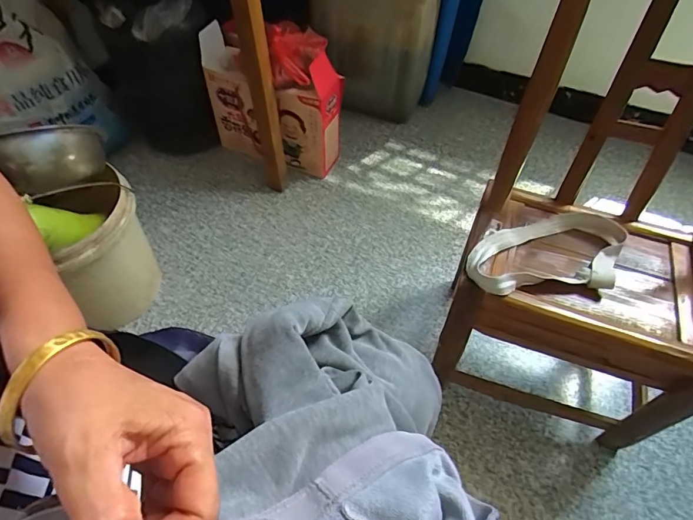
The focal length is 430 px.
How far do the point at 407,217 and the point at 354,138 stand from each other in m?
0.332

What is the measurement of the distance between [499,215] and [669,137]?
0.278 metres

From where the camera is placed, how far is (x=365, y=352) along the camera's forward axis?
0.430 metres

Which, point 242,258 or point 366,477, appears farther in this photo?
point 242,258

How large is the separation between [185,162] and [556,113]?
3.886 feet

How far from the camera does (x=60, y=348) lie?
0.645ft

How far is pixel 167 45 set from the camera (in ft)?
3.270

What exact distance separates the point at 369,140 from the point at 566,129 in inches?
25.84

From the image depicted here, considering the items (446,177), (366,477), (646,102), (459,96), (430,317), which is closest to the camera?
(366,477)

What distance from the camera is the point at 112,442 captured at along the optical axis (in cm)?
17.2

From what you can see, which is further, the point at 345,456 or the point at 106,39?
the point at 106,39

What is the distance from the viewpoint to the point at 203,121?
1.117m

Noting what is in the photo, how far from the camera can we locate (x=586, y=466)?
2.469ft

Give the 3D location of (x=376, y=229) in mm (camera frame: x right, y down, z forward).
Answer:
(74, -77, 1056)

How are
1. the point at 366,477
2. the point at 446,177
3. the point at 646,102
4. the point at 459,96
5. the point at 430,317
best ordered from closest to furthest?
the point at 366,477 < the point at 646,102 < the point at 430,317 < the point at 446,177 < the point at 459,96

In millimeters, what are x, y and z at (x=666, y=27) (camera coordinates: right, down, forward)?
(460, -334, 613)

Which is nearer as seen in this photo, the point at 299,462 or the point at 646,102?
the point at 299,462

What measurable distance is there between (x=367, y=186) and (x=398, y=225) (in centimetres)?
15.4

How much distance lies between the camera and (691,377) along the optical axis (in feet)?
1.828

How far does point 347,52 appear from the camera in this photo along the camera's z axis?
115.9 cm

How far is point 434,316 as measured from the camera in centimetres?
91.3

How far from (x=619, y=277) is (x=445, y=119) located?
858 mm

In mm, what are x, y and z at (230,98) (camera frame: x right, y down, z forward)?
(-282, -393, 1037)
